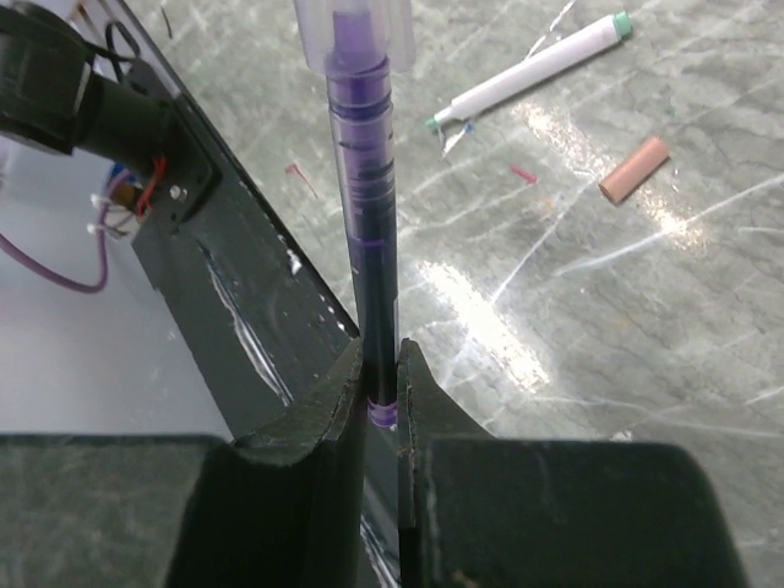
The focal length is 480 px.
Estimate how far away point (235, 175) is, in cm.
37.3
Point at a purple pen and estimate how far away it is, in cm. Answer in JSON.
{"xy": [355, 39], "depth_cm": 6.6}
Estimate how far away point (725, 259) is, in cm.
19.9
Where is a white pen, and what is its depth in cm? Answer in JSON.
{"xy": [610, 30], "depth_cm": 22.9}
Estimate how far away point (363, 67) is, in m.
0.069
